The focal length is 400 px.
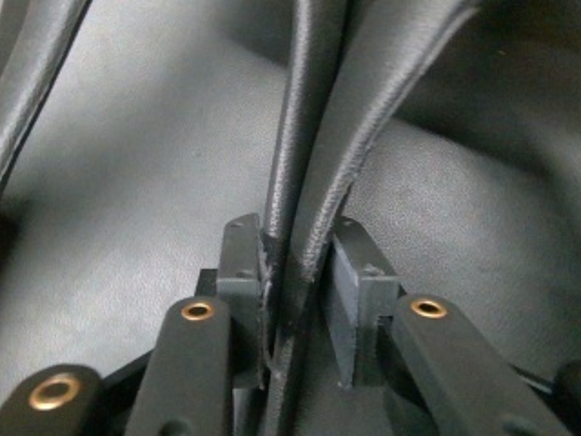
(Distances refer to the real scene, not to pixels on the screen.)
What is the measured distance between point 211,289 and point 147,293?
0.247ft

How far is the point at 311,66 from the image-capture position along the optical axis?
0.292 ft

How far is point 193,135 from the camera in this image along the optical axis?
0.158 m

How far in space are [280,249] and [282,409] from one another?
0.041 m

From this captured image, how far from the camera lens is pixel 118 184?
0.161 m

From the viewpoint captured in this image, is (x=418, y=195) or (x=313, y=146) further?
(x=418, y=195)

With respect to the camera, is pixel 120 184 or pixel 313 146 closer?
pixel 313 146

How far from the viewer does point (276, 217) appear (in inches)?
3.83

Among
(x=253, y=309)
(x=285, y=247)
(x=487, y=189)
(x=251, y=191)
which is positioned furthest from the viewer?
(x=251, y=191)

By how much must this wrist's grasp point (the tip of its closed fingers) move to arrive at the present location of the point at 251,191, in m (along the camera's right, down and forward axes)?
(-0.014, -0.016, 0.032)

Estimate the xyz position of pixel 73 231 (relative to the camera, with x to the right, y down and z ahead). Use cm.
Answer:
(-9.3, 0.6, 16.1)

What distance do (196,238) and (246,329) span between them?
0.076 m

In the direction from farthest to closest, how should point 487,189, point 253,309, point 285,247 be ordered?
point 487,189 → point 285,247 → point 253,309

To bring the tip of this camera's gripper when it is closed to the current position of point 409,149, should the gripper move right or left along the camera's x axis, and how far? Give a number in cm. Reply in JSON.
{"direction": "right", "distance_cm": 3.8}

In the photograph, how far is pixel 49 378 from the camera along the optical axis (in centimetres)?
5.6

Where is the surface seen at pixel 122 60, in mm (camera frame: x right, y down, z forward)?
(-72, -68, 164)

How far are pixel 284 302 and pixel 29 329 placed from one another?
127mm

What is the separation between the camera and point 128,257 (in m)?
0.156

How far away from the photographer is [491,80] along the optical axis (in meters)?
0.116

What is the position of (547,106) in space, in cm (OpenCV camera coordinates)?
(6.9, -3.0, 11.2)

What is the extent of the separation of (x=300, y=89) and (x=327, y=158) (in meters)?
0.017

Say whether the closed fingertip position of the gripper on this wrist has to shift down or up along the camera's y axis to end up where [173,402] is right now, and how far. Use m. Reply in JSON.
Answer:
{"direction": "down", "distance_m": 0.018}

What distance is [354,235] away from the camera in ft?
0.315

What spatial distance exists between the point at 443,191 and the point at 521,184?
0.021m

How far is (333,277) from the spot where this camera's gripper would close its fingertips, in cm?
2.3

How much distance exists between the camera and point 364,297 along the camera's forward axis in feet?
0.257
